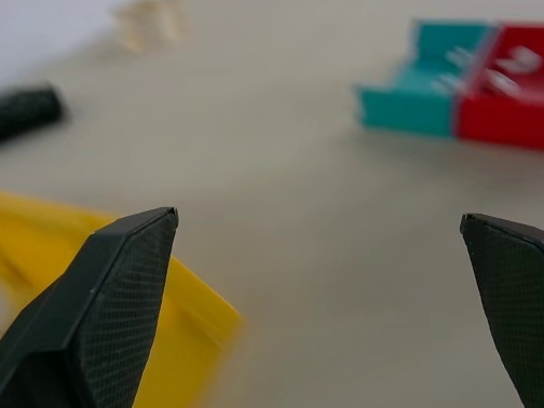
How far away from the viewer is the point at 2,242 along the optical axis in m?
0.27

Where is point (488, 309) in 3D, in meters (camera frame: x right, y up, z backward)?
(0.047, -0.023, -0.090)

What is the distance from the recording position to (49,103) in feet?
1.64

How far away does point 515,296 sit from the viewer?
7.7cm

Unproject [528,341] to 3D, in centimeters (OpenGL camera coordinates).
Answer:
(4.5, -2.4, -7.2)

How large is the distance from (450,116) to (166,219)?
27.4 cm

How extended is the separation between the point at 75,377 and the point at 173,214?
0.05m

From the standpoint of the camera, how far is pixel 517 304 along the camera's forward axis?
76 mm

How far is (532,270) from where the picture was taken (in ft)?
0.24

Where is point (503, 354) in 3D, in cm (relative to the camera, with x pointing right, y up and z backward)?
(4.6, -3.0, -8.3)

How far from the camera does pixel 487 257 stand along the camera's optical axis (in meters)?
0.09

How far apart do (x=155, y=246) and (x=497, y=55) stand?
0.38 meters

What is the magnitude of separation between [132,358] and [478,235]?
0.07 m

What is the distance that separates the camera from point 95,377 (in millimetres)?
62

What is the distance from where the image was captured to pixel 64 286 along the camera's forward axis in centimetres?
6.6

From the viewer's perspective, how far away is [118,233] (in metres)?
0.08

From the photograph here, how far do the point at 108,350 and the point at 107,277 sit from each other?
11 millimetres

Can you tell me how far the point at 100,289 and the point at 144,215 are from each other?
32mm
